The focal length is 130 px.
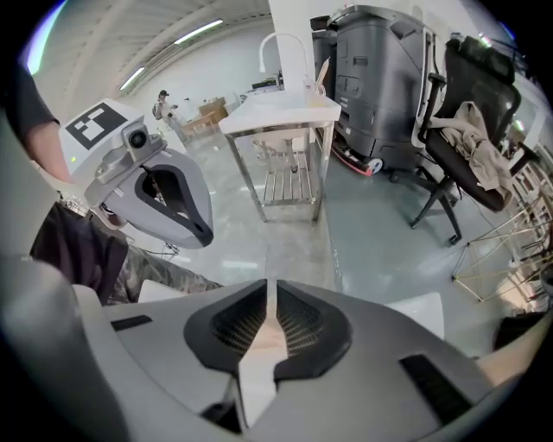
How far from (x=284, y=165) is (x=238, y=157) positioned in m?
0.983

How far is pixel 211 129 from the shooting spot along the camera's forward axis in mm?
3083

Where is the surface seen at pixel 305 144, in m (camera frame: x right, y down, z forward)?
(0.316, -0.722, 1.179)

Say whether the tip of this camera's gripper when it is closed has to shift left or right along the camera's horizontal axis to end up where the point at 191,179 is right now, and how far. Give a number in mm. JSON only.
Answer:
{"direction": "left", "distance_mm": 72}

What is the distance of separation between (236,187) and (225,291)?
1456mm

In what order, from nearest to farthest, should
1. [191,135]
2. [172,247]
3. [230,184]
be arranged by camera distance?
[172,247] → [230,184] → [191,135]

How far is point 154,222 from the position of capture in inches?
3.29

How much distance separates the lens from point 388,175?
0.769m

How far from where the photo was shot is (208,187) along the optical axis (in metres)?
1.534

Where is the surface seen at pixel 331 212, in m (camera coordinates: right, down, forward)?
(0.327, -0.026, 0.702)

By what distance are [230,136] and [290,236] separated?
782 millimetres

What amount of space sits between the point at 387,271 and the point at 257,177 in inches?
56.19

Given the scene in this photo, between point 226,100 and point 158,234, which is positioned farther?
point 226,100

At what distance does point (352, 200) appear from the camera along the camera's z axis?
0.721 m

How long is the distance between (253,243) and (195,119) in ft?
13.478

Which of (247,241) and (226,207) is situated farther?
(226,207)

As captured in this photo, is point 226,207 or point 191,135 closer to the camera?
point 226,207

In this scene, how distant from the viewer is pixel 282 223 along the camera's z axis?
1.083m

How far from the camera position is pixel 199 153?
224.8cm

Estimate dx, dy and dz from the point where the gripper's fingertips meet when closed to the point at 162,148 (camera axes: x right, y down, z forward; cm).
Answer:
(-11.7, -13.1, 0.4)

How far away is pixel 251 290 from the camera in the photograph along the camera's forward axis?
0.297 feet

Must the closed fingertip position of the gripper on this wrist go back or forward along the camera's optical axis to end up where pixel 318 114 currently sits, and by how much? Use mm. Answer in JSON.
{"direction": "forward", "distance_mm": 289}

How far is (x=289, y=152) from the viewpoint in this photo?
800 millimetres

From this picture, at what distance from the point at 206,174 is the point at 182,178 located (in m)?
1.911

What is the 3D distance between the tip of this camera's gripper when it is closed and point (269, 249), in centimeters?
89.7

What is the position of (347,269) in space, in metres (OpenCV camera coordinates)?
(0.339, 0.239, 0.528)

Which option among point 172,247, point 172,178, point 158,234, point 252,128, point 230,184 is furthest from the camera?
point 230,184
